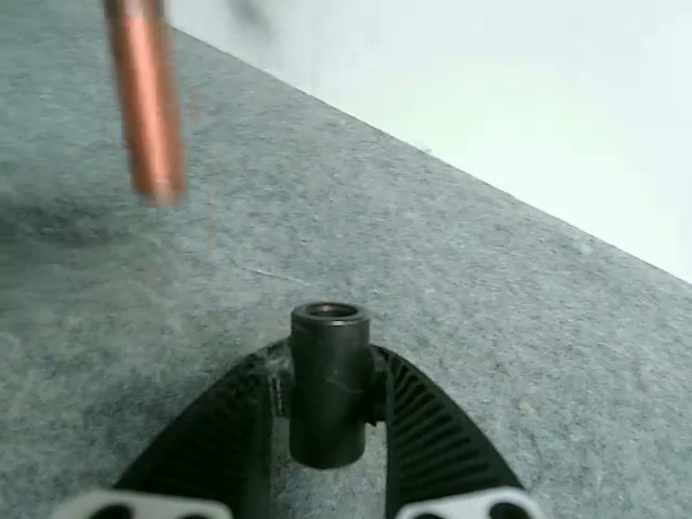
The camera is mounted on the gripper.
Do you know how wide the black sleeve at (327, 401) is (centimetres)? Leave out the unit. 2.0
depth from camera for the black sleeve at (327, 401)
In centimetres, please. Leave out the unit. 11.2
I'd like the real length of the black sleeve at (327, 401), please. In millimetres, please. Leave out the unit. 39
